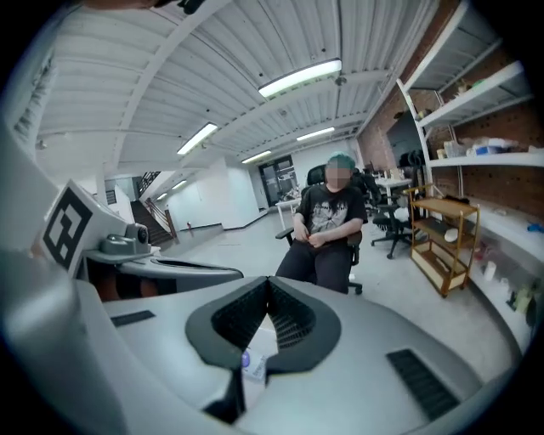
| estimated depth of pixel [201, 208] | 5.15m |
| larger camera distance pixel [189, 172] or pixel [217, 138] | pixel [189, 172] |
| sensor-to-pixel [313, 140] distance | 4.25m |
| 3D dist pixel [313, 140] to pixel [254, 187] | 2.99m |
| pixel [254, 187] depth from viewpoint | 5.35m |
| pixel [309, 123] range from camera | 3.41m |
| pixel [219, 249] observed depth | 3.05m |
